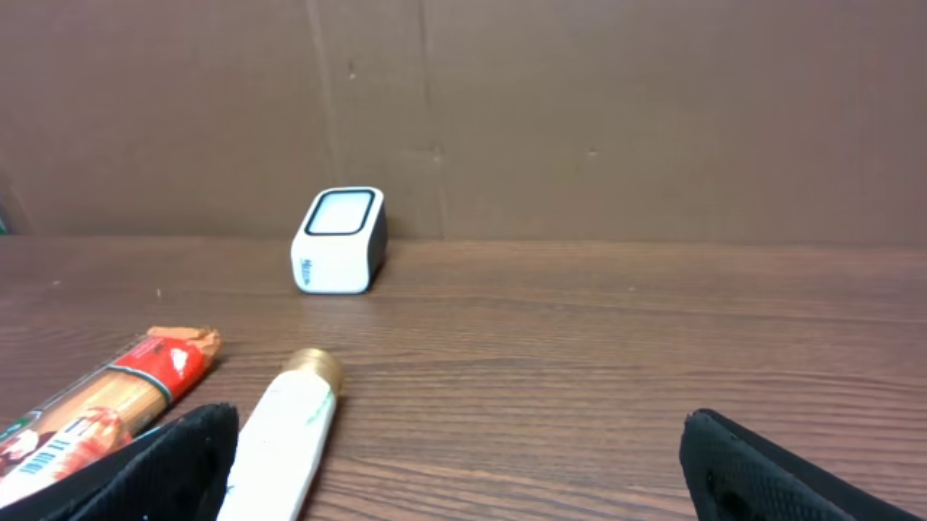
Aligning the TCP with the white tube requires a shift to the left.
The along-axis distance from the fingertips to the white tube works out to 0.150 meters.
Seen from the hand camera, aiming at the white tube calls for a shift down.
